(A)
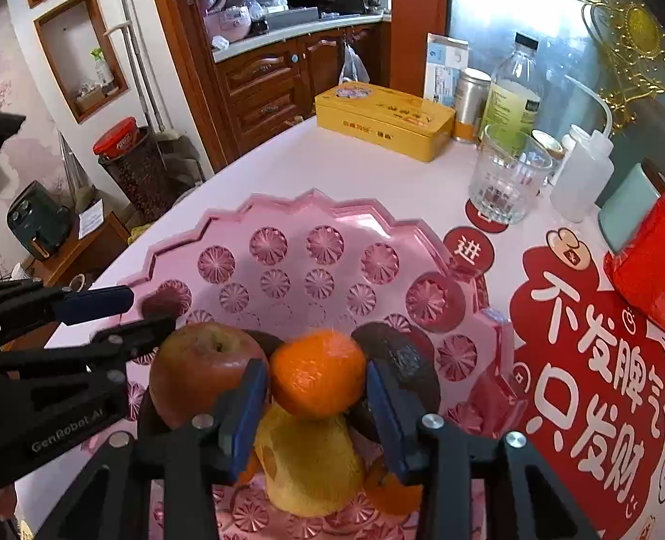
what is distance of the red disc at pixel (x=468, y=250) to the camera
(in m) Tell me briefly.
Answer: 0.264m or so.
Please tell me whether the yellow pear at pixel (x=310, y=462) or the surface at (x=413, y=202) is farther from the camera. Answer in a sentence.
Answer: The surface at (x=413, y=202) is the more distant one.
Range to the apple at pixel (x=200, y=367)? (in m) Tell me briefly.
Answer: About 0.122m from the camera.
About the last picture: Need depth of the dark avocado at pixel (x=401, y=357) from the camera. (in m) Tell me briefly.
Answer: Looks like 0.145m.
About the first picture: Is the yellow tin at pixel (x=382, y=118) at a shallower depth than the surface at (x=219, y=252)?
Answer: nope
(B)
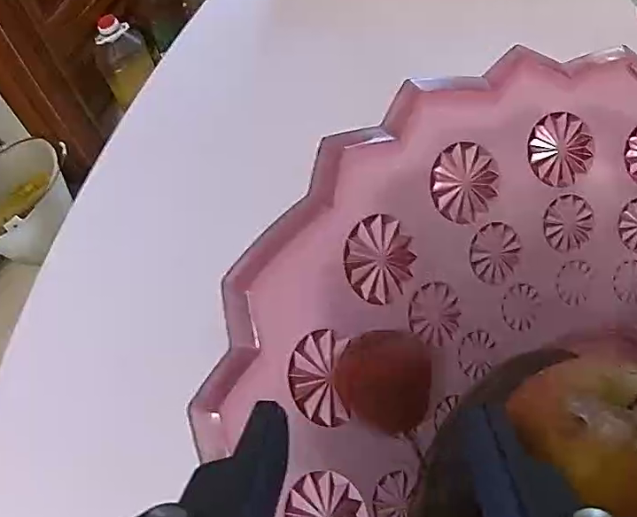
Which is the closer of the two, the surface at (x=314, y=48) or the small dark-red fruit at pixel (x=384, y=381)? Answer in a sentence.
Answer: The small dark-red fruit at pixel (x=384, y=381) is the nearer one.
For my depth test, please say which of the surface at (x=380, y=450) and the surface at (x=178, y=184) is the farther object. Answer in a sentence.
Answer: The more distant is the surface at (x=178, y=184).
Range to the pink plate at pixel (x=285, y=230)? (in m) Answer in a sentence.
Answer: The pink plate at pixel (x=285, y=230) sits about 0.160m away.
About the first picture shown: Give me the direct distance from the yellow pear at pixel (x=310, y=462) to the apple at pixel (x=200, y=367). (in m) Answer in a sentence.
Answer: That's roughly 0.069m.
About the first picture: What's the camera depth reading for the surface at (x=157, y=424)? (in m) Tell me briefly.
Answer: 0.133m.
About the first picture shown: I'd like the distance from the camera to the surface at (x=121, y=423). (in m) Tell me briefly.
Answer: About 0.134m from the camera.
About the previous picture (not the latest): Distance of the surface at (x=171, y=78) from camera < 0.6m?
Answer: nope
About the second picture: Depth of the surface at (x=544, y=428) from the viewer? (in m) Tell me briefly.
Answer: Estimated at 0.108m.
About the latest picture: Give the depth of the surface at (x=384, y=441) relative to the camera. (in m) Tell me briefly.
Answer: 0.165m.
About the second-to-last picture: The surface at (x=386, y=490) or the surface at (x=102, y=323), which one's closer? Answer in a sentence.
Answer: The surface at (x=386, y=490) sits closer.
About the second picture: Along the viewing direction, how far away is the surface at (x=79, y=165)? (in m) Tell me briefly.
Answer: Roughly 1.146m from the viewpoint.
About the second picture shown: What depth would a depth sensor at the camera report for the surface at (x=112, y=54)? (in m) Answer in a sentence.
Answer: Its depth is about 1.139m.
